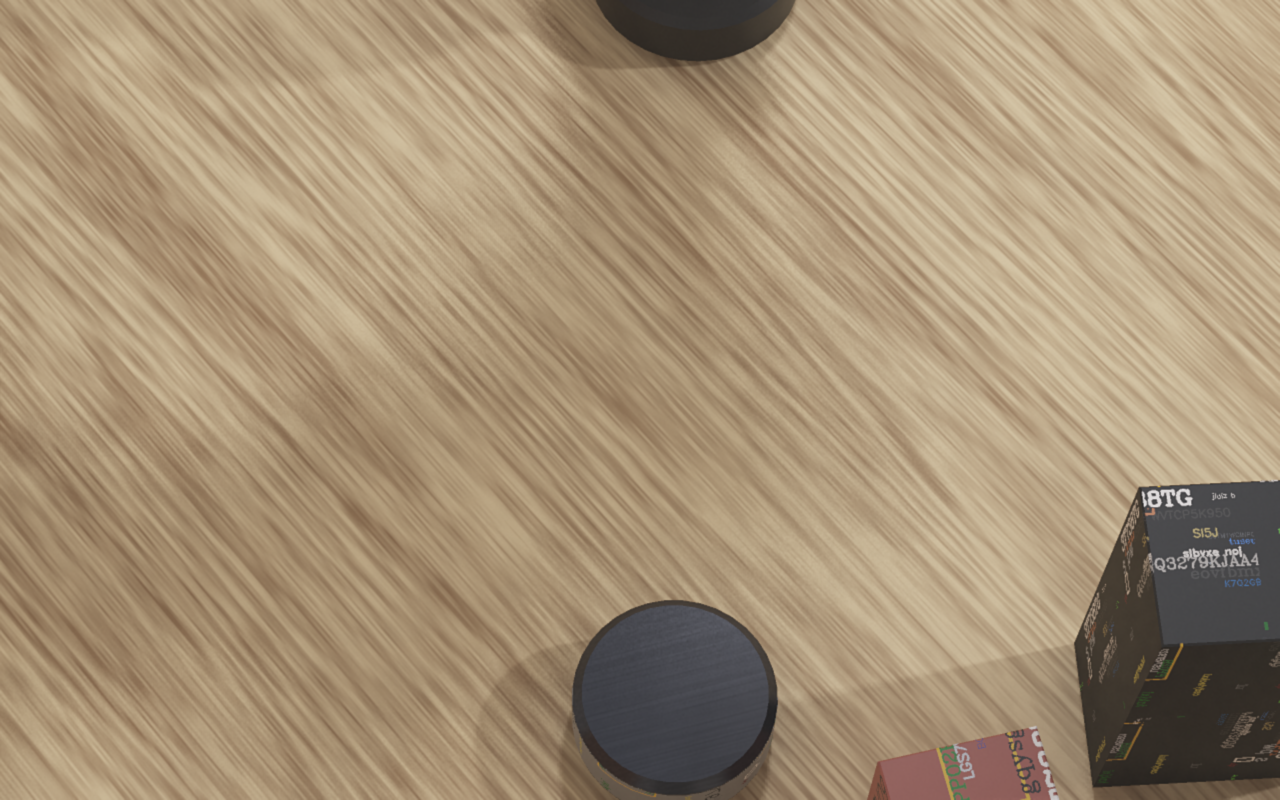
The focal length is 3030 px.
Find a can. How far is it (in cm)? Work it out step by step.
Location: (674, 703)
Edges: (572, 700), (777, 700)
Span in pixels = 777 - 572 = 205 px
Real span: about 8.4 cm
Depth = focal length * real span / span in pixels = 3030 * 8.4 / 205 = 124.2 cm
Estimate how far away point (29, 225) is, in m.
1.37
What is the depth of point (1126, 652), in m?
1.18
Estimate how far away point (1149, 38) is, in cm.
142.5
